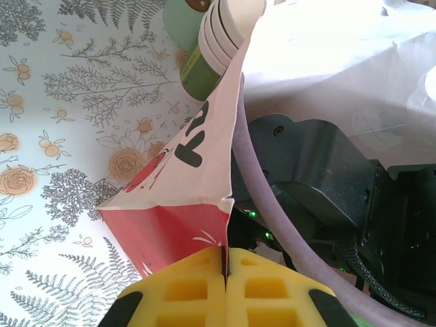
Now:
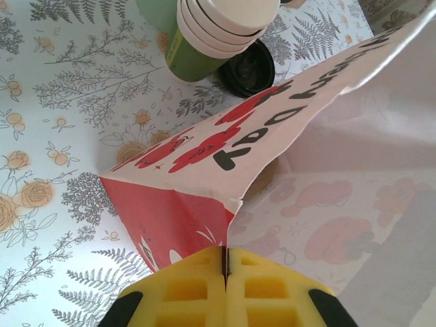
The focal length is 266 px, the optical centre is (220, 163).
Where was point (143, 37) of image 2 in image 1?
[162, 50]
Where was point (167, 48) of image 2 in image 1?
[184, 64]
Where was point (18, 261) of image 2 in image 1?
out of view
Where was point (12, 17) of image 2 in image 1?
[40, 6]
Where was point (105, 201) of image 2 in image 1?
[86, 203]
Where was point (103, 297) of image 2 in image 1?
[58, 308]
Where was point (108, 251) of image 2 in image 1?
[77, 257]
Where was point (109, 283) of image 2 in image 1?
[69, 293]
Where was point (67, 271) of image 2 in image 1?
[27, 271]
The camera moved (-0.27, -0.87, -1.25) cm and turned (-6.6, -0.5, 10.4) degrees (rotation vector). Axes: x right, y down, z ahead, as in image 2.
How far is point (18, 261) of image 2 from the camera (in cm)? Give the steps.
In image 1: out of view, so can't triangulate
Estimated depth ≈ 26.1 cm
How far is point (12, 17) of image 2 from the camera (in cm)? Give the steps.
In image 1: (40, 6)
Lens distortion: small
Corrected for the turn = (40, 6) rotated by (6.6, 0.5, -10.4) degrees = (1, 2)
Parallax in y = 2 - 17 = -15 px
Pixels from centre = 2 - 163 = -161 px
Depth = (focal length · move down - pixels from centre · move ahead) / parallax = (266 · (-0.87) - (-161) · (-1.25)) / (-15) = (-231.42 - 201.25) / (-15) = -432.67 / (-15) = 28.8 cm
